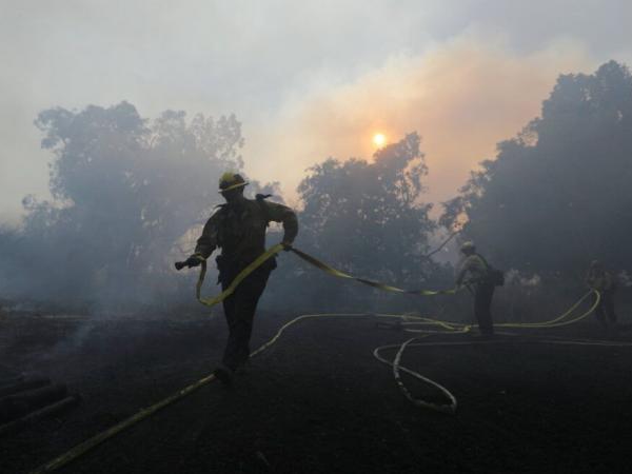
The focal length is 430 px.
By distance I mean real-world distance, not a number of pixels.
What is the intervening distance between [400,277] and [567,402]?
20.3m

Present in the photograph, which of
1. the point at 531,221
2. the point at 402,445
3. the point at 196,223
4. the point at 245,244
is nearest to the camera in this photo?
the point at 402,445

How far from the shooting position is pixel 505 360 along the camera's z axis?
243 inches

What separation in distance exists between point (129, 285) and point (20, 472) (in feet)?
93.3

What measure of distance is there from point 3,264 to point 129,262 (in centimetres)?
728

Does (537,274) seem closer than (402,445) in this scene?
No

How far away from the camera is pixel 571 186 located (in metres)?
20.6

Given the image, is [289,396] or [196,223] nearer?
[289,396]

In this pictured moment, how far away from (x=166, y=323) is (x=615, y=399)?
813cm

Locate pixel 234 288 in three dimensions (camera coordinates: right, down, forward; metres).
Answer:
(-0.85, 0.53, 4.38)

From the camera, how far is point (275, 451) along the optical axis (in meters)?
2.67

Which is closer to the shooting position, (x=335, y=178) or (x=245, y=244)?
(x=245, y=244)

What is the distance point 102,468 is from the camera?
241 centimetres

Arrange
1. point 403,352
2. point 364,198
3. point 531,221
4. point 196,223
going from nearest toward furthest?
point 403,352, point 531,221, point 364,198, point 196,223

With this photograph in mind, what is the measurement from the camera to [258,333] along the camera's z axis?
29.0 ft

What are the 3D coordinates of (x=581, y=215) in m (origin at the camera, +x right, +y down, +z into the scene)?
(12.28, -1.00, 20.23)

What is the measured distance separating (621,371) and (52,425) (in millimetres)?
6267

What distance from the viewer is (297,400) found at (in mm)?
3702

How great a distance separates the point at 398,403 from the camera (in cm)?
370

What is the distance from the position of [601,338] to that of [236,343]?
347 inches

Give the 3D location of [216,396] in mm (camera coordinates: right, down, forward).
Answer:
(-871, 1392, 3692)

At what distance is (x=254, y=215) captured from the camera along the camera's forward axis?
4.70m

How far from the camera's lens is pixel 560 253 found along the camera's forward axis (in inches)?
804
